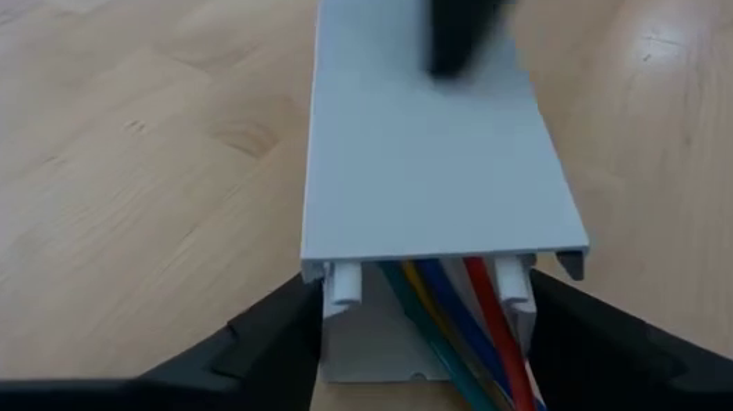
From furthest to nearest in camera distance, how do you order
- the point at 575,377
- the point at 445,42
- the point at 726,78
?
the point at 726,78
the point at 445,42
the point at 575,377

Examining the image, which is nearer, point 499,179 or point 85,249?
point 499,179

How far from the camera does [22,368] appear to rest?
0.365 feet

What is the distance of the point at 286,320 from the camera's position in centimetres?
7.8

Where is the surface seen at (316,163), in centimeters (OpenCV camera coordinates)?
(-1.0, -0.8, 9.2)

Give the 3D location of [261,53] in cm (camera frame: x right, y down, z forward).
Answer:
(-4.3, -6.2, 18.6)

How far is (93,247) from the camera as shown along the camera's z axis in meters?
0.132

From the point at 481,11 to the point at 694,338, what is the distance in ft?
0.323

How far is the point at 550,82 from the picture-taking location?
0.173m

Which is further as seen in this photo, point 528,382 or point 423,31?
point 423,31

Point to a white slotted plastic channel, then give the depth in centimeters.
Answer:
[366,348], 11.1 centimeters

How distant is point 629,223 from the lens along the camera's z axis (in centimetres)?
13.3

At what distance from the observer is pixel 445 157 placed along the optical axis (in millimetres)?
92

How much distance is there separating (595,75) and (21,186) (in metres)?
0.208

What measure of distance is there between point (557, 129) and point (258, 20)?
135 millimetres

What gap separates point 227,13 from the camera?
20.5 cm

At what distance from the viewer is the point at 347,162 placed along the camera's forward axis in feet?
0.301

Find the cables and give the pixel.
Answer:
[473, 341]

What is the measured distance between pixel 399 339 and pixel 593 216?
72 mm
